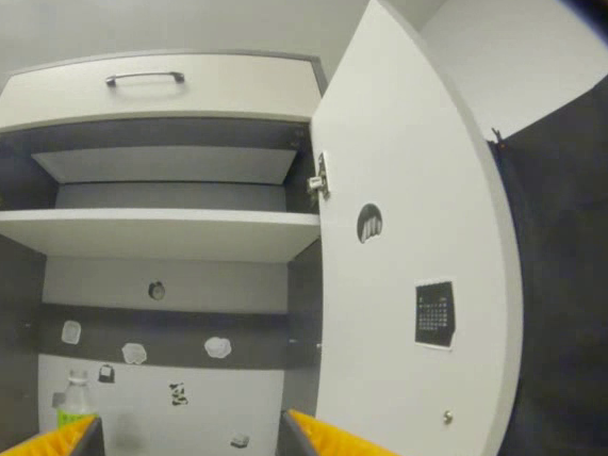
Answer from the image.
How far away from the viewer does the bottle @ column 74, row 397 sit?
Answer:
~13.1 inches.
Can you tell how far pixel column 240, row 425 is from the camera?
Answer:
~22.2 inches.
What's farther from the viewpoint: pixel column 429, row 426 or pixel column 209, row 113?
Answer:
Pixel column 209, row 113.
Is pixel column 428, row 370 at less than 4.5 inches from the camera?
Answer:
No.
